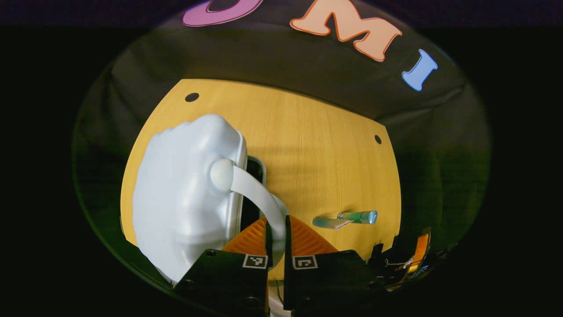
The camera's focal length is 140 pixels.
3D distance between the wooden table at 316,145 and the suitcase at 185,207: 0.331m
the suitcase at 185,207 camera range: 0.094m
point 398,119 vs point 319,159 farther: point 398,119
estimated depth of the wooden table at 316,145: 0.360m
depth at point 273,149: 0.323m
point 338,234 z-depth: 0.294m
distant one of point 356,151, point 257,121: point 356,151
